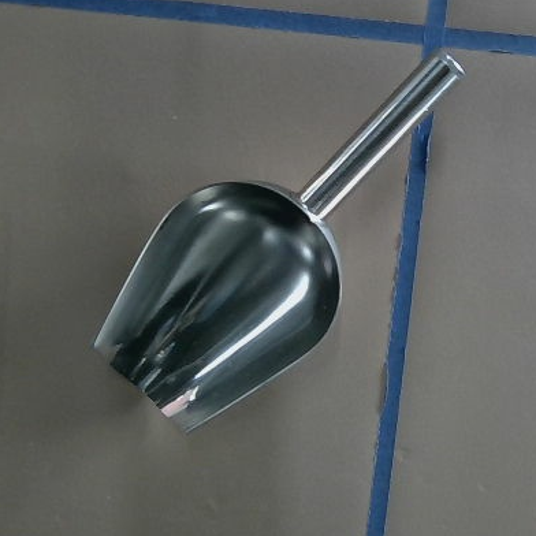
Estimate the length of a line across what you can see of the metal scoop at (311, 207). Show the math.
Actual size ≈ 23.3 cm
Endpoints: (135, 384), (456, 63)
Size in the image = √((456 - 135)² + (384 - 63)²) = 454 px
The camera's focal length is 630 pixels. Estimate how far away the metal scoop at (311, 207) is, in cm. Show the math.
Distance = focal length × actual size / size in the image = 630 × 23.3 / 454 = 32.3 cm
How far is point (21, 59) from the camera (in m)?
0.338
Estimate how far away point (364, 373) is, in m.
0.349
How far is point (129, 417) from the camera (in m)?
0.356
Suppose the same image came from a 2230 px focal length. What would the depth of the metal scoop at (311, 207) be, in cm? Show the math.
Distance = focal length × actual size / size in the image = 2230 × 23.3 / 454 = 114.4 cm
